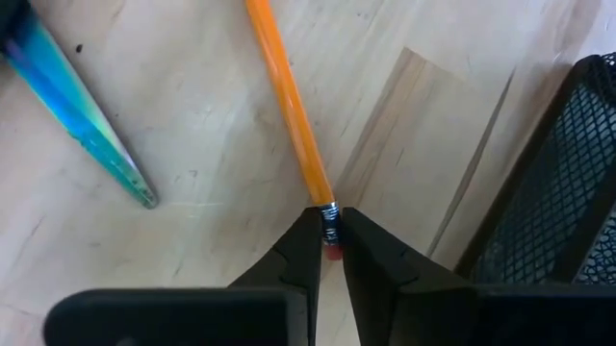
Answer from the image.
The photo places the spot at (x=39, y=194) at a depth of 7.9 centimeters.
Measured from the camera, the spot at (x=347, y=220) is 9.1 centimeters away.
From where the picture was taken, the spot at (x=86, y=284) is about 8.4 centimeters away.
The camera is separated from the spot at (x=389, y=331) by 6.6 centimeters.
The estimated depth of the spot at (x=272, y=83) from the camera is 8.3 centimeters.
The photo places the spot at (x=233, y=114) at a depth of 8.3 centimeters.
